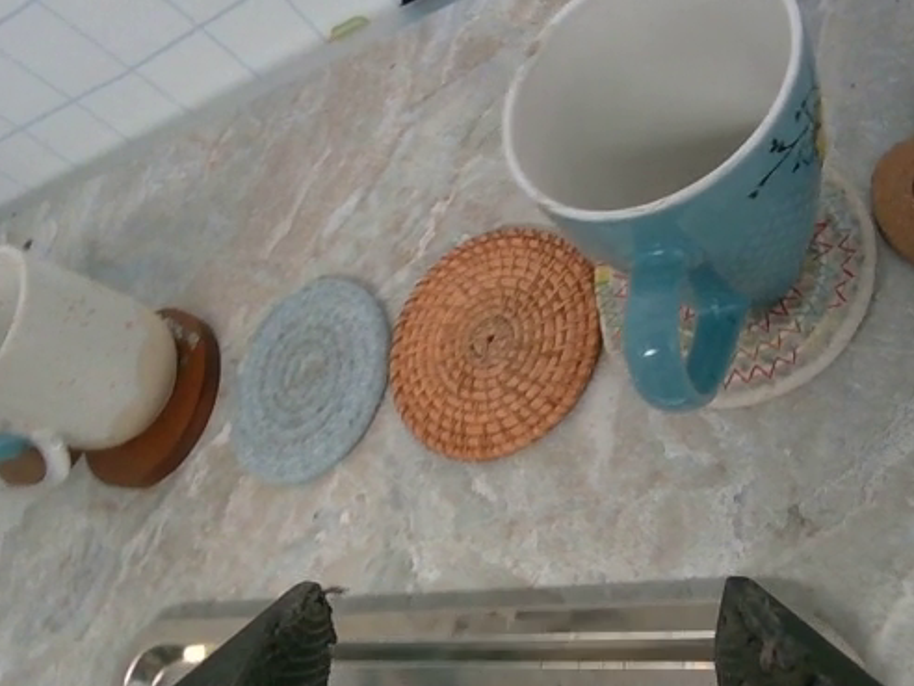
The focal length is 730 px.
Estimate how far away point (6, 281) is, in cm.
38.7
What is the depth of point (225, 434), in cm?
39.5
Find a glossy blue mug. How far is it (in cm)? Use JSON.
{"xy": [660, 121], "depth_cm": 23.8}
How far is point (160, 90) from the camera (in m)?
0.563
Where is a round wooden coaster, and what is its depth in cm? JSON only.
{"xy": [495, 348], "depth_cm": 31.6}
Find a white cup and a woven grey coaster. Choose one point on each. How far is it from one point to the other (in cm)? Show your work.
White cup: pixel (41, 354), depth ≈ 34.2 cm
Woven grey coaster: pixel (313, 367), depth ≈ 36.9 cm
Offset in the image plane ≈ 12.3 cm
Depth offset = 36.9 - 34.2 = 2.7 cm
Straight-line distance = √(offset in the image plane² + depth offset²) = √(12.3² + 2.7²) = 12.6 cm
